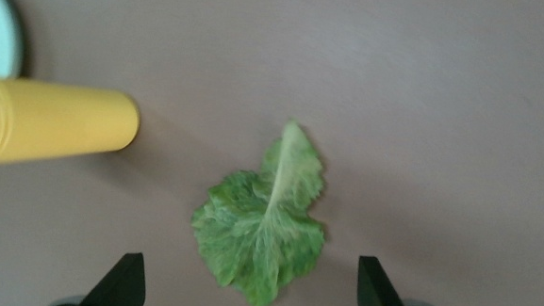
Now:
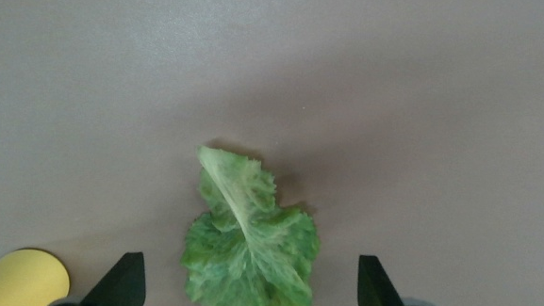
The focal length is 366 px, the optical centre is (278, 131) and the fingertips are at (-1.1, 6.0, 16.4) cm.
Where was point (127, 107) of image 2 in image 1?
[266, 58]
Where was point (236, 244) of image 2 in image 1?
[254, 211]
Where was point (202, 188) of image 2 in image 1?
[266, 152]
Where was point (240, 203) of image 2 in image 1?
[284, 183]
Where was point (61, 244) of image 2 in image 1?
[149, 112]
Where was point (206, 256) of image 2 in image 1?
[227, 201]
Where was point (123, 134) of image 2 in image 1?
[247, 72]
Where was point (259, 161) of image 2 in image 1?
[322, 166]
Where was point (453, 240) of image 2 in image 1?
out of view
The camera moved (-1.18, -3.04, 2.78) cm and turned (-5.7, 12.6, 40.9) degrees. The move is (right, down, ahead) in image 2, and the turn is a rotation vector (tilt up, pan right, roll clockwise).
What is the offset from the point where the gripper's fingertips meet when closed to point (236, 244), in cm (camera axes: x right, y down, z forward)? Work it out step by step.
In image 1: (254, 211)
Lens distortion: small
Corrected for the turn = (254, 211) rotated by (5.7, -12.6, -40.9) degrees = (226, 202)
Shift in y = 202 - 244 = -42 px
Pixels from centre = 202 - 131 = 71 px
Depth = (focal length * move down - pixels from centre * move ahead) / shift = (366 * (-3.04) - 71 * 2.78) / (-42) = (-1112.64 - 197.38) / (-42) = -1310.02 / (-42) = 31.2 cm
Right of the camera = (x - centre x) * depth / focal length = (236 - 278) * 31.2 / 366 = -3.6 cm
Down from the camera = (y - centre y) * depth / focal length = (244 - 131) * 31.2 / 366 = 9.6 cm
From the fingertips = (right, down, depth) - fingertips = (-3.6, 9.6, 31.2) - (-1.1, 6.0, 16.4) = (-2.5, 3.6, 14.8) cm
Would the fingertips close on that exact spot? no
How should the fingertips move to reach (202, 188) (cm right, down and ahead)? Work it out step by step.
In image 1: (266, 152)
Lens distortion: small
Corrected for the turn = (266, 152) rotated by (5.7, -12.6, -40.9) degrees = (195, 149)
Shift in y = 149 - 188 = -39 px
Pixels from centre = 149 - 131 = 18 px
Depth = (focal length * move down - pixels from centre * move ahead) / shift = (366 * (-3.04) - 18 * 2.78) / (-39) = (-1112.64 - 50.04) / (-39) = -1162.68 / (-39) = 29.8 cm
Right of the camera = (x - centre x) * depth / focal length = (202 - 278) * 29.8 / 366 = -6.2 cm
Down from the camera = (y - centre y) * depth / focal length = (188 - 131) * 29.8 / 366 = 4.6 cm
From the fingertips = (right, down, depth) - fingertips = (-6.2, 4.6, 29.8) - (-1.1, 6.0, 16.4) = (-5.1, -1.4, 13.4) cm
Would the fingertips close on that exact spot? no
